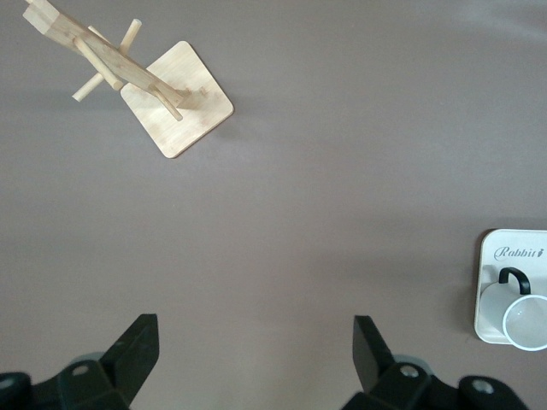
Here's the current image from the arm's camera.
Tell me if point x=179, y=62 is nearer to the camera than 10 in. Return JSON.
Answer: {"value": false}
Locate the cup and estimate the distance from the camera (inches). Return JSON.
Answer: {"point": [523, 318], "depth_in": 24}
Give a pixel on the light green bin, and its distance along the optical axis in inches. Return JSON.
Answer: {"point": null, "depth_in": null}
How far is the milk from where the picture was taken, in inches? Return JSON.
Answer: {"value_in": null}
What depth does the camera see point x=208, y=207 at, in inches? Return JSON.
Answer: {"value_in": 25}
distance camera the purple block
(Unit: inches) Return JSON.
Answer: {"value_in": null}
